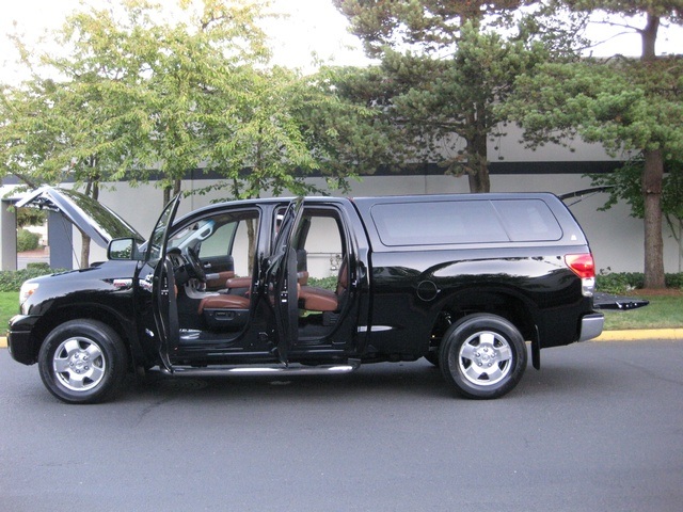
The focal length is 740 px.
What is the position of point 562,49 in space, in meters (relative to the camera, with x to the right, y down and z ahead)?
(4.26, -3.97, 14.23)

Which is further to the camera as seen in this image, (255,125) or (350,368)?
(255,125)

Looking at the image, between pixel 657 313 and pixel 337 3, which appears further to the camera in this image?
pixel 337 3

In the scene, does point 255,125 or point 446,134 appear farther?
point 446,134

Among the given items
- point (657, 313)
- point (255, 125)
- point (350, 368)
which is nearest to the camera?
point (350, 368)

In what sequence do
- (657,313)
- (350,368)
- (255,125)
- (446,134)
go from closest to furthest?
(350,368) < (657,313) < (255,125) < (446,134)

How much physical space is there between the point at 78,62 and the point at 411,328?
1213 cm

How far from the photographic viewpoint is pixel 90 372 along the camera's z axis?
22.3 feet

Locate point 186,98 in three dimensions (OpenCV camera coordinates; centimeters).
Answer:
(-300, -305, 1433)

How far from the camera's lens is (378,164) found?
51.6 ft

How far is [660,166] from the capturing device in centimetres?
1502

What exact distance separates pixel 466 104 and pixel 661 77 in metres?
3.54

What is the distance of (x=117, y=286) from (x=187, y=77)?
28.8 ft

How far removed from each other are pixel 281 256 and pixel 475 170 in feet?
33.8

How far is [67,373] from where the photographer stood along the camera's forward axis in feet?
22.3

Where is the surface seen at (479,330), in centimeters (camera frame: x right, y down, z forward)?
(127, 68, 679)

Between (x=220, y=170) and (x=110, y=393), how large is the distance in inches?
374

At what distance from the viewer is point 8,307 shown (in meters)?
13.5

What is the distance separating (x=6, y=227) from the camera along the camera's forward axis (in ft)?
72.0

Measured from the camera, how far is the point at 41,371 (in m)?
6.75

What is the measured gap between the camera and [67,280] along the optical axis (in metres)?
6.82

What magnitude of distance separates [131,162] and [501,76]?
7553mm

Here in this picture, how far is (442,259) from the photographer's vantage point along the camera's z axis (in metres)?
6.79
